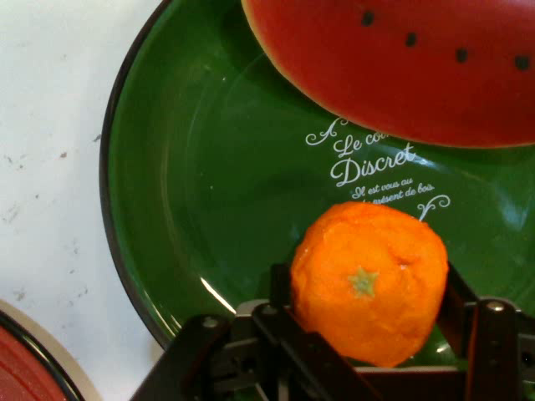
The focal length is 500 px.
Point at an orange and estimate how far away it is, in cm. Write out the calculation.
Pixel: (370, 263)
Endpoints: (294, 257), (439, 305)
Size in pixels = sqrt((439 - 294)^2 + (305 - 257)^2) = 153 px
Physical size: about 4.8 cm
Depth = focal length * physical size / size in pixels = 500 * 4.8 / 153 = 15.7 cm
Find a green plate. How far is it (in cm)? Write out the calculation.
Pixel: (221, 163)
Endpoints: (101, 178), (447, 148)
Size in pixels = sqrt((447 - 101)^2 + (178 - 148)^2) = 347 px
Physical size: about 15.0 cm
Depth = focal length * physical size / size in pixels = 500 * 15.0 / 347 = 21.6 cm
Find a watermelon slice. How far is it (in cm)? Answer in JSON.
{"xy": [428, 71], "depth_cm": 18.7}
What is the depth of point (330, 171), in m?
0.23
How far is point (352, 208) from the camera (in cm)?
17.6
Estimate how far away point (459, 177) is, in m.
0.23
